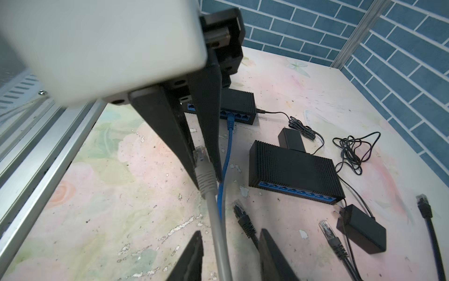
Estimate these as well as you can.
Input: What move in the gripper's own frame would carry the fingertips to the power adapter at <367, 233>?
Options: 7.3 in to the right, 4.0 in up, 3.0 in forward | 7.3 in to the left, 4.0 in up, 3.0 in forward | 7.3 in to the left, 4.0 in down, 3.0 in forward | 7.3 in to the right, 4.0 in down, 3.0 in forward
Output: 7.3 in to the right, 4.0 in down, 3.0 in forward
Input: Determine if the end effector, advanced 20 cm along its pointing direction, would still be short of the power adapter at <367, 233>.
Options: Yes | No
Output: No
